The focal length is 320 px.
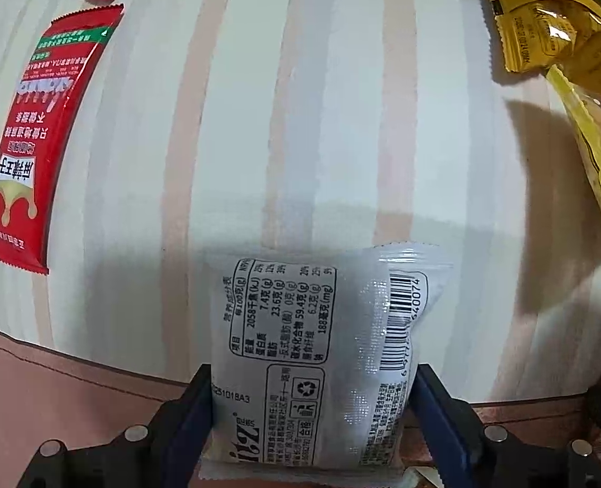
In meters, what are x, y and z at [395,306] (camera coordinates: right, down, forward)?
(0.028, 0.018, 0.089)

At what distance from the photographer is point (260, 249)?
101 mm

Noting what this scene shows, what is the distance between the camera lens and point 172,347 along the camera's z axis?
0.347 feet

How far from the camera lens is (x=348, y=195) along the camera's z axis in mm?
98

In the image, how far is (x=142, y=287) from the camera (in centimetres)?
10.4

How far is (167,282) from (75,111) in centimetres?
8.4

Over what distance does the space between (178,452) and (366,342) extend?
0.061 metres

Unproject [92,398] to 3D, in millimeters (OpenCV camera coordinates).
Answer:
(-95, 66, 110)

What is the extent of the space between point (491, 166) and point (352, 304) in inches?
2.67

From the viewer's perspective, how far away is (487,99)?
93mm

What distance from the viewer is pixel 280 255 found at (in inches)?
3.94

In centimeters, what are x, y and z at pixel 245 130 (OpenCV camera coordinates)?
(-1.8, -3.7, 9.8)

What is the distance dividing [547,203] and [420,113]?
0.059 m

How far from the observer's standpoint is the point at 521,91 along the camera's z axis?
91 millimetres

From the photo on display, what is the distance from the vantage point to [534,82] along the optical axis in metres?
0.090

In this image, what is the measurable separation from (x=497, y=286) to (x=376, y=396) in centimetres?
5.7

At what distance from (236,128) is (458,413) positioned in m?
0.110

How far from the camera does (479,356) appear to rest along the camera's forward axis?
0.100 meters
